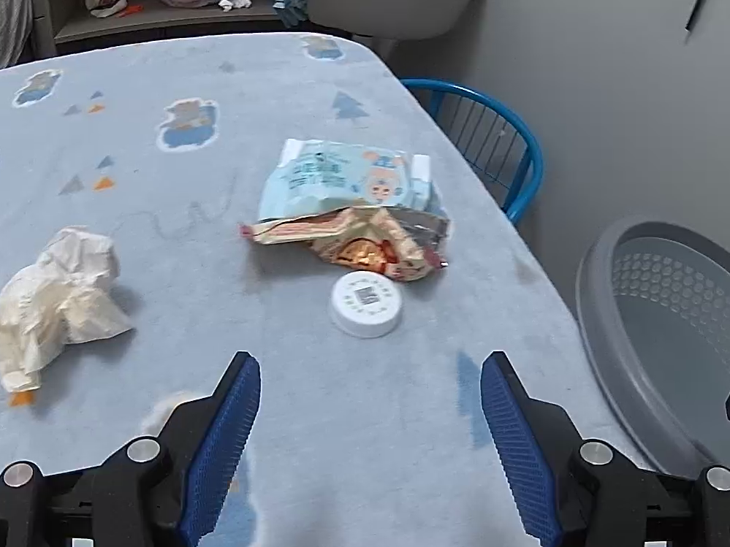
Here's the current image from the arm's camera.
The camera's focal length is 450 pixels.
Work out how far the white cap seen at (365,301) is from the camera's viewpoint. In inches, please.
9.5 inches
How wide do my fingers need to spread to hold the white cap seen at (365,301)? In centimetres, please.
3.9 centimetres
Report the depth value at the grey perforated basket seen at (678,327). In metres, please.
0.386 metres
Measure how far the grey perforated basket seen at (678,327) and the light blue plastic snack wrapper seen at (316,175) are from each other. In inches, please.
15.4 inches
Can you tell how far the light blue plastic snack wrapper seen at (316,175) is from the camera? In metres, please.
0.281 metres
